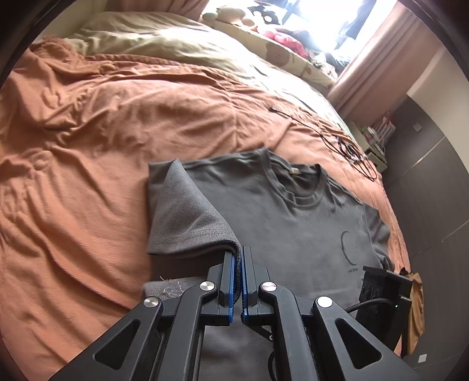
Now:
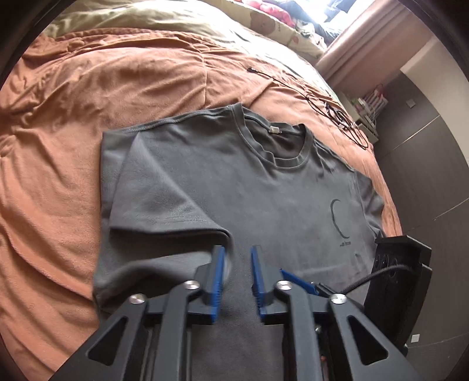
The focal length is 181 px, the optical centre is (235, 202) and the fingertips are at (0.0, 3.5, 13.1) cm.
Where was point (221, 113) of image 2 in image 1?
[251, 157]
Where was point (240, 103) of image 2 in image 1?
[266, 148]
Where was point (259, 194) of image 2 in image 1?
[282, 230]
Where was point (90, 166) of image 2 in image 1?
[137, 197]
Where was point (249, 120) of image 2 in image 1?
[273, 163]
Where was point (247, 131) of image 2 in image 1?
[272, 173]
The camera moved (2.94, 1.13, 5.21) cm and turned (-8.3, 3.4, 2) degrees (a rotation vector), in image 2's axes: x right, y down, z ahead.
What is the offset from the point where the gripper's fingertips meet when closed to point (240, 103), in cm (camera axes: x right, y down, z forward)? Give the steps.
Match in image 1: (266, 148)
Lens distortion: too large to triangulate
Depth by eye ≈ 28.2 cm
Right of the camera ≈ 0.8 cm
Down from the camera ≈ -17.4 cm
Offset = (right, down, depth) - fingertips = (0.8, -17.4, 28.2) - (0.0, 3.5, 13.1) = (0.8, -20.9, 15.1) cm
Between the fingers? no
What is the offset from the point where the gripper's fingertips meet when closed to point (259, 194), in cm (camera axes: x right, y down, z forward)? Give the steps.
Match in image 1: (282, 230)
Lens distortion: too large to triangulate
Depth by eye ≈ 26.4 cm
Right of the camera = (x - centre x) * depth / focal length = (259 - 235) * 26.4 / 181 = 3.5 cm
Down from the camera = (y - centre y) * depth / focal length = (194 - 202) * 26.4 / 181 = -1.2 cm
Offset = (right, down, depth) - fingertips = (3.5, -1.2, 26.4) - (0.0, 3.5, 13.1) = (3.5, -4.7, 13.3) cm
Between the fingers? no
